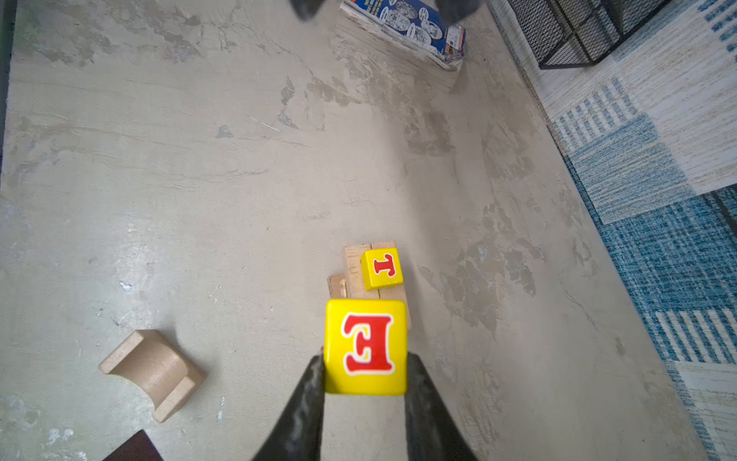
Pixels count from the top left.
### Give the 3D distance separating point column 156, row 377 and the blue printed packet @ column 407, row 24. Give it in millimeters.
497 mm

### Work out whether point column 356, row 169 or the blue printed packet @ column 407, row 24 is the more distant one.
The blue printed packet @ column 407, row 24

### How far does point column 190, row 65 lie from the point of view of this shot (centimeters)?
30.3 cm

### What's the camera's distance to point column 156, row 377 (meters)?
0.204 m

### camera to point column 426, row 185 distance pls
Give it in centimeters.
35.0 cm

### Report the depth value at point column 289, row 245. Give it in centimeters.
27.3 cm

